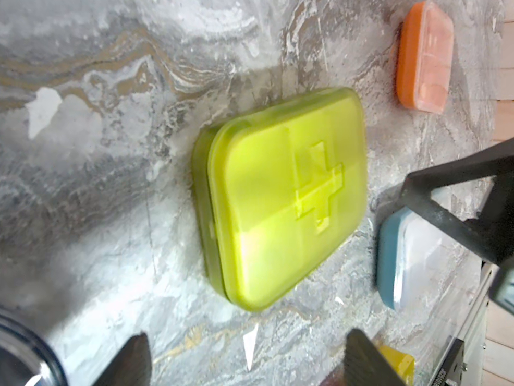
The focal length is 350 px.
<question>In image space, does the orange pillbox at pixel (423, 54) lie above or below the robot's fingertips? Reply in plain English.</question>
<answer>The orange pillbox at pixel (423, 54) appears above the robot's fingertips in the photo.</answer>
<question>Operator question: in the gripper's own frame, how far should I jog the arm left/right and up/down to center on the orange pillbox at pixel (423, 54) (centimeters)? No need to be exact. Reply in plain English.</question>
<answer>The sideways and vertical offset from the gripper's axis to the orange pillbox at pixel (423, 54) is 12 cm right and 3 cm up.</answer>
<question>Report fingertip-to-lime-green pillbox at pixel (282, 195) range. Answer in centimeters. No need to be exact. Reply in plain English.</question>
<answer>The lime-green pillbox at pixel (282, 195) is 5 cm away.</answer>
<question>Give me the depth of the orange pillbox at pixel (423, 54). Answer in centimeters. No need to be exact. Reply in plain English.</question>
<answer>That's 23 cm.</answer>
